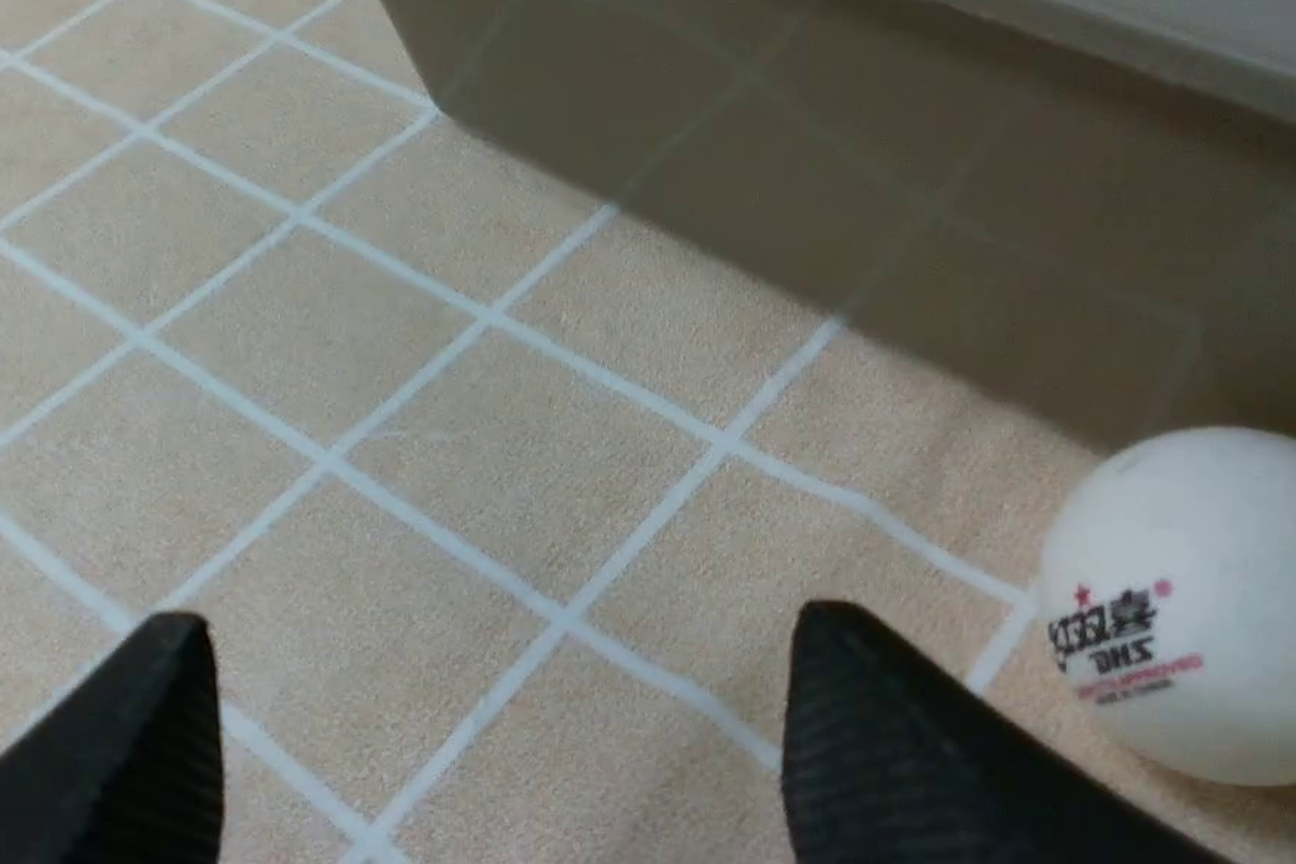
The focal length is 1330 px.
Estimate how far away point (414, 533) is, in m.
0.199
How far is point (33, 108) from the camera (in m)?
0.289
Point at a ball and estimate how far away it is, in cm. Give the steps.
Pixel: (1205, 567)
Edges: (1203, 429), (1203, 777)
Size in pixels = 777 - 429 = 348 px
Actual size: about 3.8 cm
Depth = focal length * actual size / size in pixels = 1330 * 3.8 / 348 = 14.5 cm
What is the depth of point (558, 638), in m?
0.185
